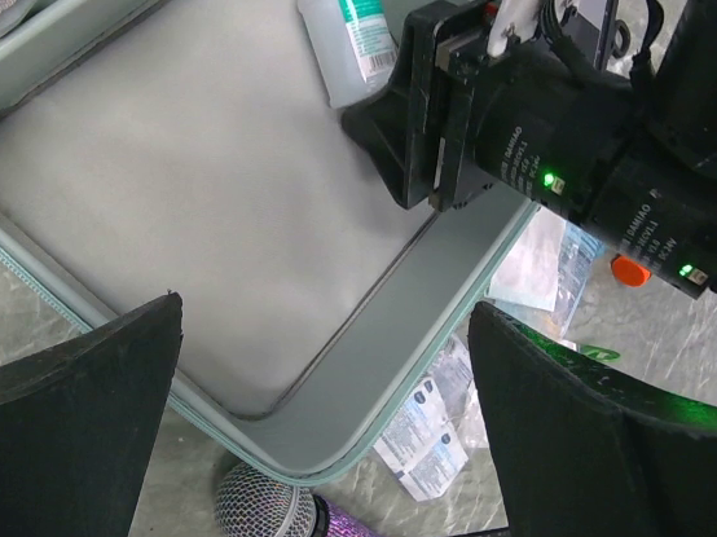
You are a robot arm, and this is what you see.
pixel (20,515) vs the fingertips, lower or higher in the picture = Lower.
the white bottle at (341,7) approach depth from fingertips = 19.8 cm.
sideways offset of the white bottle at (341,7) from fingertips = 0.2 cm to the right.
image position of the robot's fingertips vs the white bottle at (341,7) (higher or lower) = Lower.
